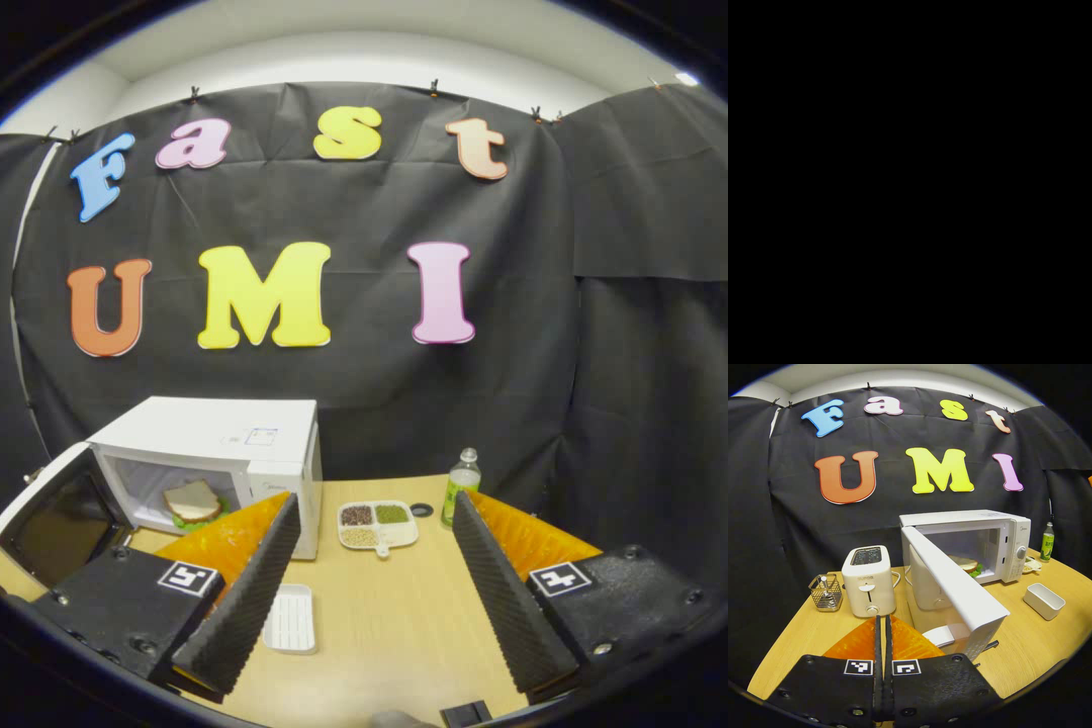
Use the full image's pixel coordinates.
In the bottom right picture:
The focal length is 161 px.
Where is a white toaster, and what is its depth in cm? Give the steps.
Position in the image: (869, 581)
Endpoints: (845, 586), (892, 577)
Apparent size = sqrt((892 - 845)**2 + (586 - 577)**2) = 48 px
True size ~ 11.3 cm
Depth = focal length * true size / apparent size = 161 * 11.3 / 48 = 37.9 cm
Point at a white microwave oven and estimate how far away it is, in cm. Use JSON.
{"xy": [1009, 538], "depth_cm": 39.0}
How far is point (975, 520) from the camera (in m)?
0.37
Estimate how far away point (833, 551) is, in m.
0.74
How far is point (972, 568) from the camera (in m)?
0.43
